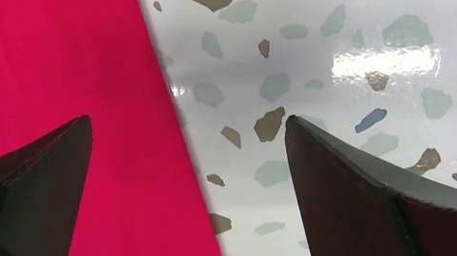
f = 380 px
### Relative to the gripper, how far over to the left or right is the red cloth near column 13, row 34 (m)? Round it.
Left: 0.09 m

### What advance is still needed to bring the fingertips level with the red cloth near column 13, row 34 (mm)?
About 58 mm

